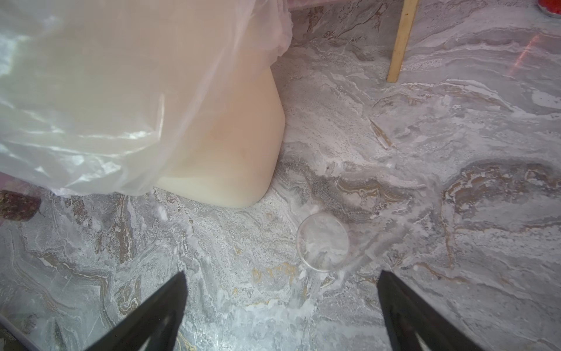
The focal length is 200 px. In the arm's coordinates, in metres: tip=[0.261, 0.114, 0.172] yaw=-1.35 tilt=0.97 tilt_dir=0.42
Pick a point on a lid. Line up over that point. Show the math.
Lid: at (322, 241)
Spot straight below the gripper: (319, 283)
Offset right in the picture ≈ 0.008 m
Offset up in the picture ≈ 0.043 m
Picture right, in the arm's axes = (cos(yaw), sin(yaw)) = (cos(-1.35), sin(-1.35)) = (0.219, -0.976)
Picture up, in the arm's axes = (-sin(yaw), cos(yaw)) = (0.976, 0.219)
Move = offset right * picture right + offset up * picture up = 0.008 * (0.219, -0.976) + 0.043 * (0.976, 0.219) = (0.044, 0.002) m
Target = tip + move = (0.261, 0.114) + (0.044, 0.002) = (0.305, 0.116) m
Distance to move = sqrt(0.044^2 + 0.002^2) = 0.044 m
Already lined up (within 0.02 m)? 0.044 >= 0.02, so no
